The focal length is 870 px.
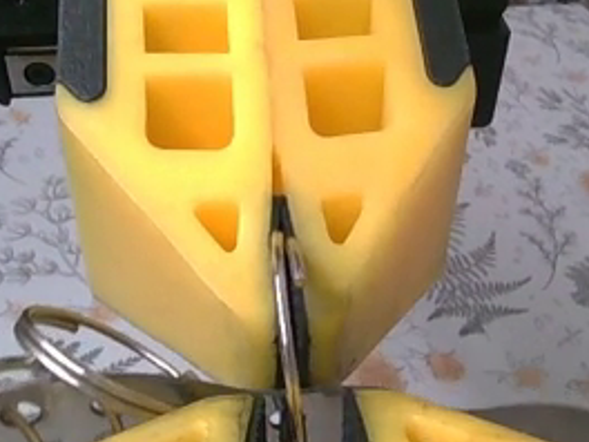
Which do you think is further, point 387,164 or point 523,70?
point 523,70

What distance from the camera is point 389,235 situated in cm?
9.7

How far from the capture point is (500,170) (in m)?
0.613

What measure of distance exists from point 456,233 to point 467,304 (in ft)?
0.203

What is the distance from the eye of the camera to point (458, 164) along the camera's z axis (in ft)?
0.355

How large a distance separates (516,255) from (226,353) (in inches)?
18.53

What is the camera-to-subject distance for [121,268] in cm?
10.7

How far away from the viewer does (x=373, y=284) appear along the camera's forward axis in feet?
0.321

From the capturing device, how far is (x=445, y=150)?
0.102m

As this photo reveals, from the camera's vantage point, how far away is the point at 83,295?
0.481 meters

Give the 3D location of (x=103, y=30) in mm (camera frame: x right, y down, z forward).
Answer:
(-23, -23, 105)

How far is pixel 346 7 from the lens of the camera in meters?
0.110

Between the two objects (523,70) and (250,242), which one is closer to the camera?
(250,242)

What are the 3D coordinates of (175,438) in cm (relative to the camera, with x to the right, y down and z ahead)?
(-1.1, 1.9, 8.3)

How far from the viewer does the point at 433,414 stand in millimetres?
84

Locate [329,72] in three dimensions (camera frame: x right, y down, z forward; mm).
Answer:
(4, -18, 105)

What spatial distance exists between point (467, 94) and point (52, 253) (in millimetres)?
430

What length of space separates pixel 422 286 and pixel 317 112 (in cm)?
2.7

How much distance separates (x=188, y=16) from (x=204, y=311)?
0.037 m
